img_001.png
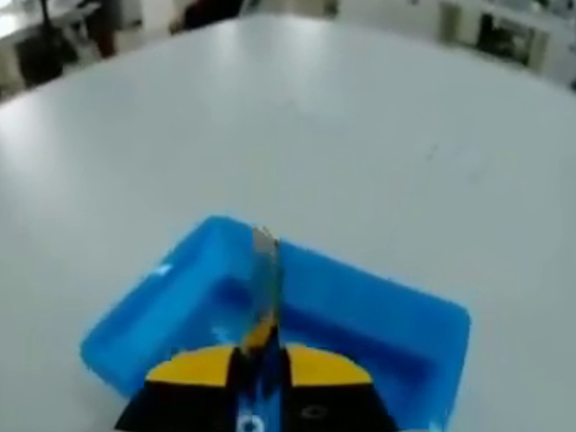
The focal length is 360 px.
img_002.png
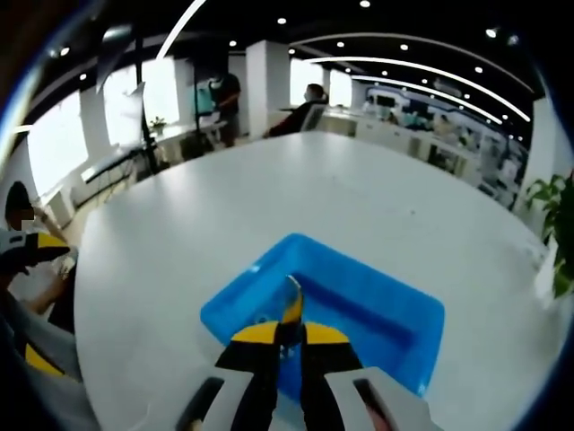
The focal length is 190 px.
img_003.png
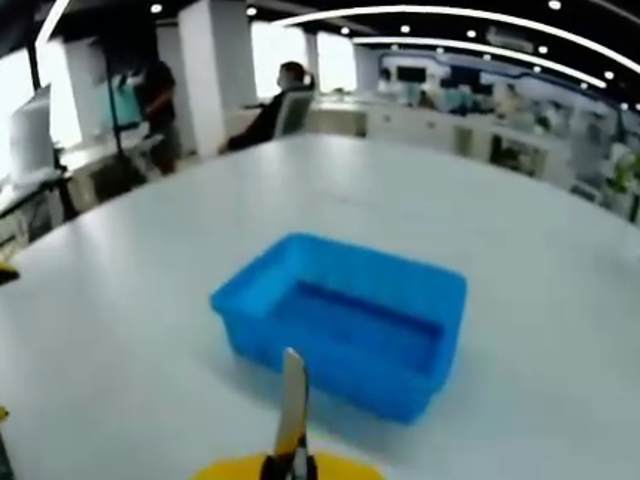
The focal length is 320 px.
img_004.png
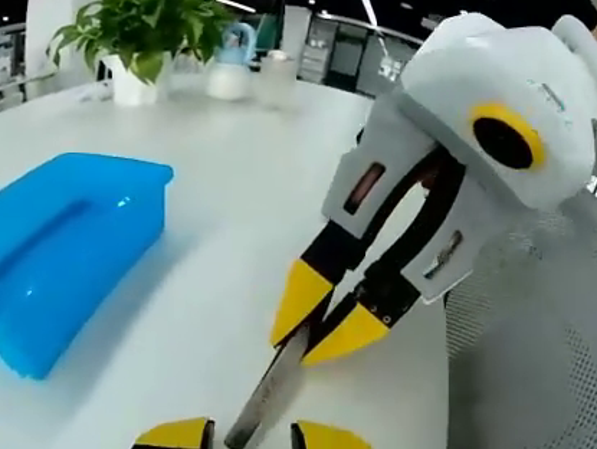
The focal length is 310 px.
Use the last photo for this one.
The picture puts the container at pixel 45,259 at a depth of 168mm.
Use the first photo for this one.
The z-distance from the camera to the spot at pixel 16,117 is 453mm.
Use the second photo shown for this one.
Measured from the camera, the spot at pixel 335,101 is 4630mm away.
